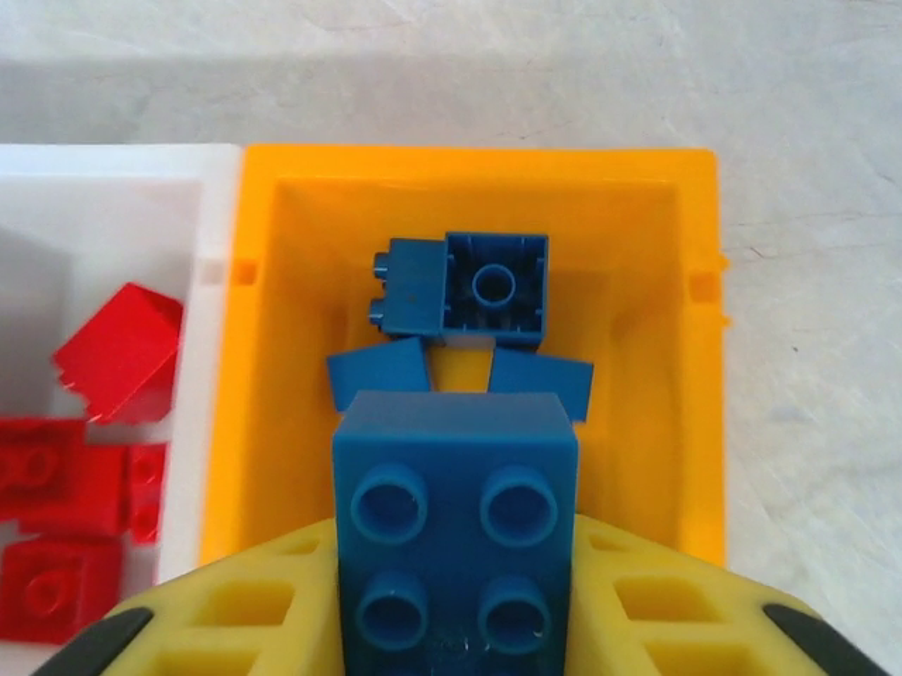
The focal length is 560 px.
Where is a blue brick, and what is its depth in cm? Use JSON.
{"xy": [457, 530], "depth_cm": 7.0}
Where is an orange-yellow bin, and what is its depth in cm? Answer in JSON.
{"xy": [691, 354], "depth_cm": 12.8}
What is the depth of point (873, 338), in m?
0.197
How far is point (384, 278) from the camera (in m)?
0.182
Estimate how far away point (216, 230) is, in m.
0.142
